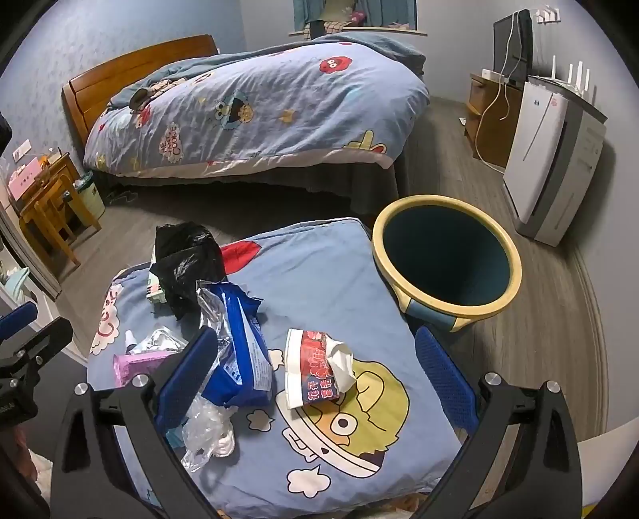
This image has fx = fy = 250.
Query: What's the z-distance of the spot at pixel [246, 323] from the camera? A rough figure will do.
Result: From the lens, the spot at pixel [246, 323] is about 26 cm away.
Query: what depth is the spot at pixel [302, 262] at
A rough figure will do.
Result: From the lens, the spot at pixel [302, 262] is about 38 cm away.
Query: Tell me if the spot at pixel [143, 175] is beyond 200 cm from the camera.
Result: No
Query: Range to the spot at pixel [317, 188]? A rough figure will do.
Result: Seen from the camera, the spot at pixel [317, 188] lies at a depth of 63 cm.
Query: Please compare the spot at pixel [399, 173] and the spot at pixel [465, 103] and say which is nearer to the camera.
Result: Looking at the spot at pixel [399, 173] and the spot at pixel [465, 103], what sits nearer the lens is the spot at pixel [399, 173].
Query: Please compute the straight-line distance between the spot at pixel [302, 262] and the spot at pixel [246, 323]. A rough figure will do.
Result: The distance from the spot at pixel [302, 262] to the spot at pixel [246, 323] is 15 cm.
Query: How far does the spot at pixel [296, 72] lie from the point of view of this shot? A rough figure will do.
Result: The estimated depth of the spot at pixel [296, 72] from the camera is 46 cm.
